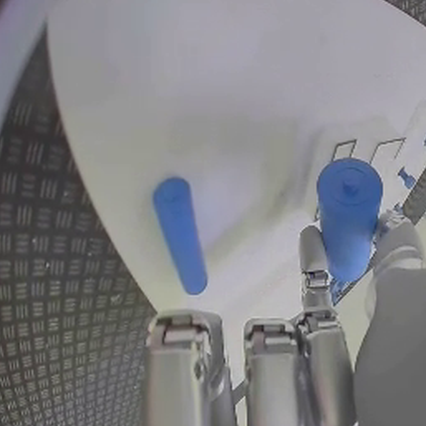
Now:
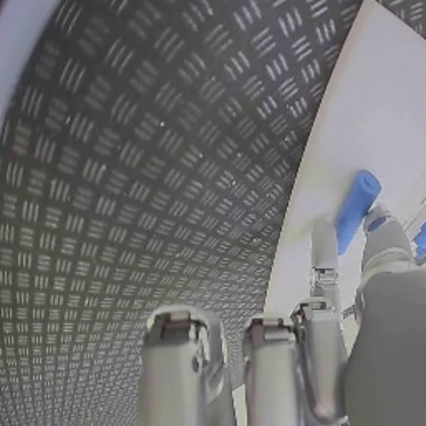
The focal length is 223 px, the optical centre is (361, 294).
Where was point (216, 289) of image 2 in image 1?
[107, 346]
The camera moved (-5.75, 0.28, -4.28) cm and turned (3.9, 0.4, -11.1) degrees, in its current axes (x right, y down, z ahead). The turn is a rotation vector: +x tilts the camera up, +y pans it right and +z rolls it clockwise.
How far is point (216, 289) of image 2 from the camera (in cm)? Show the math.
Same point in image 1: (107, 346)
Lens distortion: too large to triangulate
Depth by eye ≈ 11.3 cm
